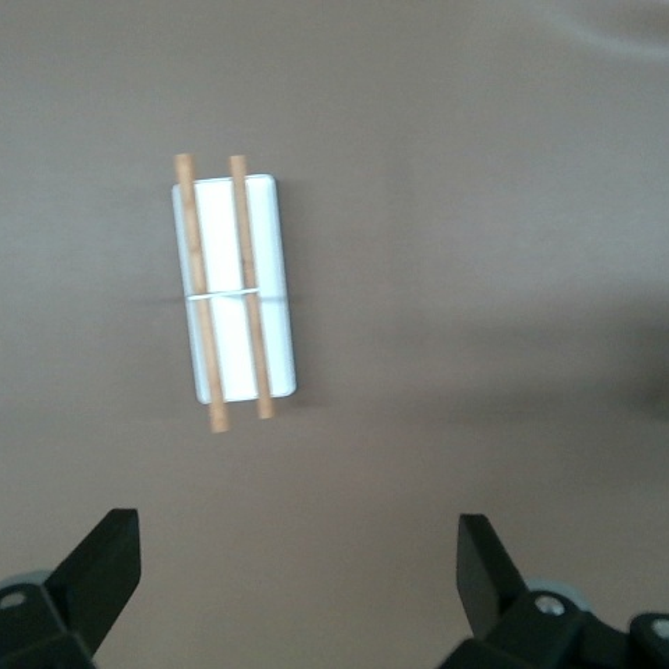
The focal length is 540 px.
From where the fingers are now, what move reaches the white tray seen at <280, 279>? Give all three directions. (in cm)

left: 4.7 / up: 9.1 / forward: 42.8

